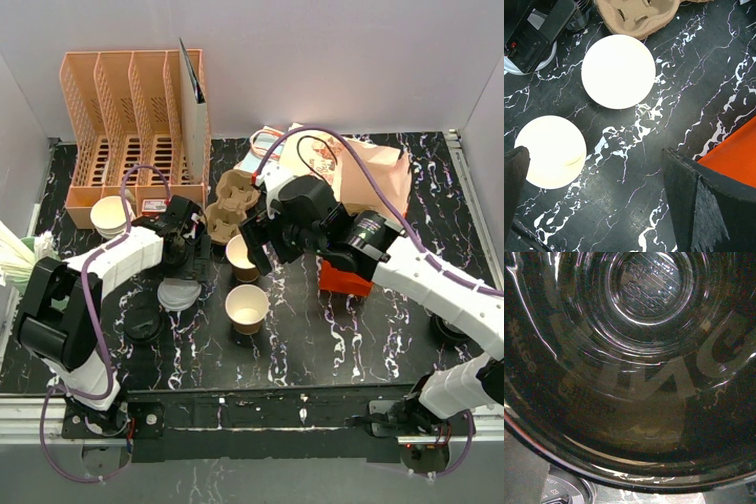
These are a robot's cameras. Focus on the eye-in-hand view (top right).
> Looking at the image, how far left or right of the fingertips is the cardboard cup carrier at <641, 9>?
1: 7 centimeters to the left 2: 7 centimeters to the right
2
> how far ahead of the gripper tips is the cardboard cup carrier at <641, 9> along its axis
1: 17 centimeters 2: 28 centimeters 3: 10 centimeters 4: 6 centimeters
2
